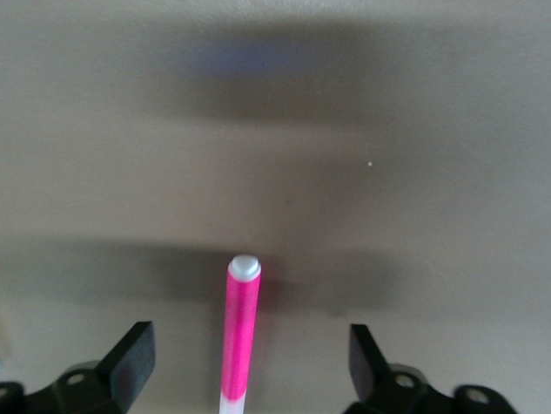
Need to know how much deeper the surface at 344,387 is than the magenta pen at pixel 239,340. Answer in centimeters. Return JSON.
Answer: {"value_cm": 2.7}
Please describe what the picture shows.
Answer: The picture shows a bright pink, pen-like object with a whitish end between two black gripper fingers, against a plain pale surface with soft shadows.
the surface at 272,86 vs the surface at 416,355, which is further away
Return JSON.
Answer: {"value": "surface at 416,355"}
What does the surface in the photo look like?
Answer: It is a plain, smooth, pale greyish surface with soft shadows across it.
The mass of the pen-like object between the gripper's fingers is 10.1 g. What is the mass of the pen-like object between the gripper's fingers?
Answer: 10.1 g
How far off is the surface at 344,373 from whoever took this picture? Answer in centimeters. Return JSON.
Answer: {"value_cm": 20.1}
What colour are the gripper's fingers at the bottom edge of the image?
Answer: Black
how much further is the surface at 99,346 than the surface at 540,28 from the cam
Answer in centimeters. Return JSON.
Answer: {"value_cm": 8.0}
